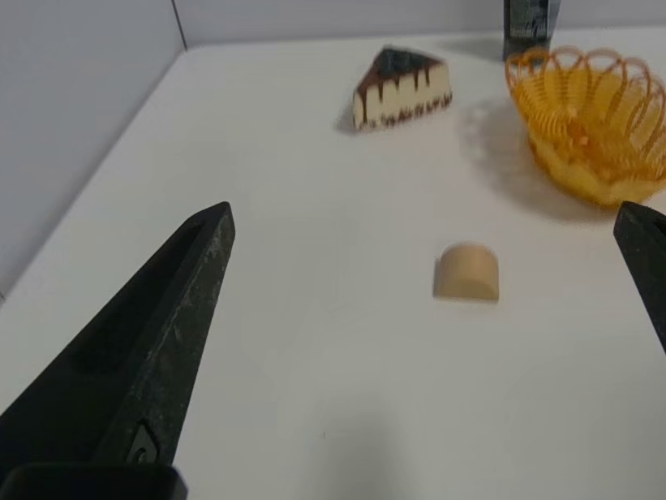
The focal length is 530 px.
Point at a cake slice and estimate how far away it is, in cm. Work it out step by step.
Pixel: (401, 88)
Opposite edges: (392, 47), (404, 121)
Size in pixels = √((404 − 392)² + (121 − 47)²) = 75 px
Physical size ≈ 6.6 cm
Distance = focal length × physical size / size in pixels = 530 × 6.6 / 75 = 46.6 cm
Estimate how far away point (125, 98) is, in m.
0.502
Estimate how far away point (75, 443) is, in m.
0.063
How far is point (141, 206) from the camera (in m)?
0.398
